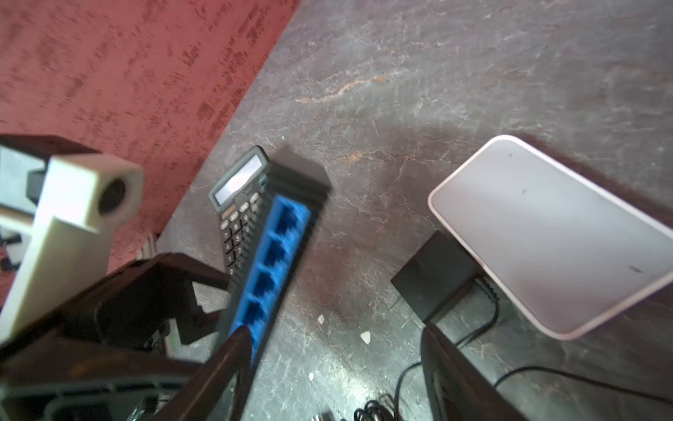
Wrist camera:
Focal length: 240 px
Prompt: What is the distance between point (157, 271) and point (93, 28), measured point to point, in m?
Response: Somewhere around 0.499 meters.

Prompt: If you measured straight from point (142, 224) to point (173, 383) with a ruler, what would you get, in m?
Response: It's about 0.604 meters.

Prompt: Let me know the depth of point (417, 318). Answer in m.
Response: 0.174 meters from the camera.

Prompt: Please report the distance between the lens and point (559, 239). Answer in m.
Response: Somewhere near 0.128 meters.

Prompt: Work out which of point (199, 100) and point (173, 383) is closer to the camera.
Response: Pretty sure it's point (173, 383).

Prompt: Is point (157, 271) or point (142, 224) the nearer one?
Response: Point (157, 271), it seems.

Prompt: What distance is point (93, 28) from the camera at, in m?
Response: Roughly 0.409 meters.

